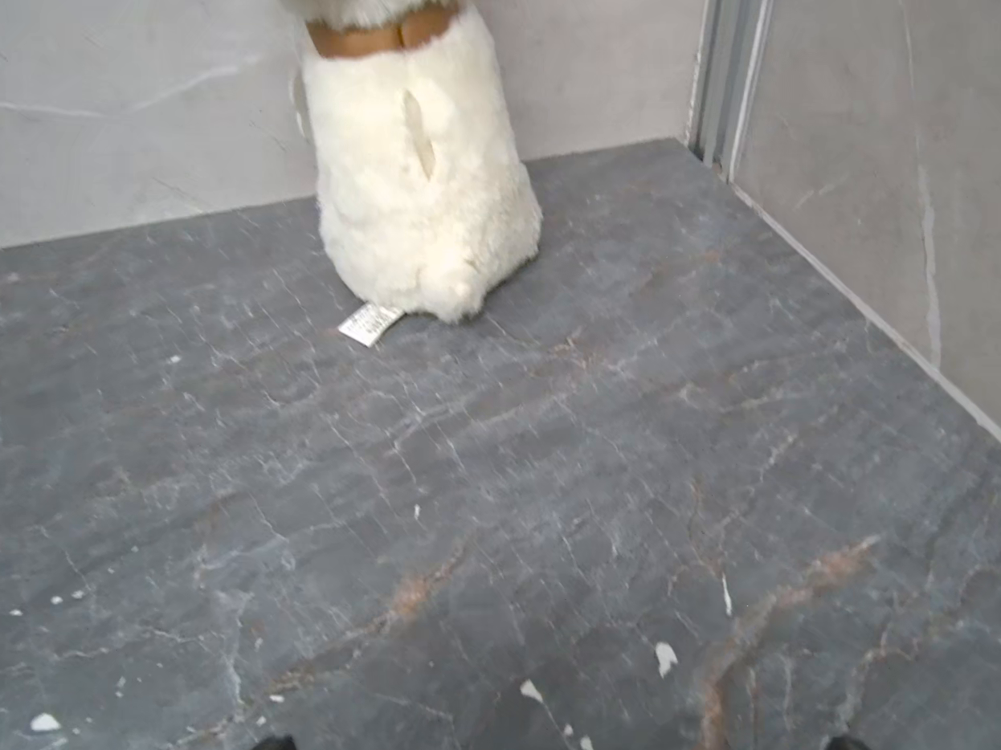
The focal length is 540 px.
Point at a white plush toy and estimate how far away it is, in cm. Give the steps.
Position in the image: (427, 204)
Opposite edges: (316, 156), (508, 116)
Size in the image = √((508 - 316)² + (156 - 116)²) = 196 px
Real size ≈ 9.6 cm
Depth = focal length × real size / size in the image = 540 × 9.6 / 196 = 26.4 cm
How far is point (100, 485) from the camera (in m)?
0.237
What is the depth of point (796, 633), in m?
0.194
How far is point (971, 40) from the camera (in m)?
0.290
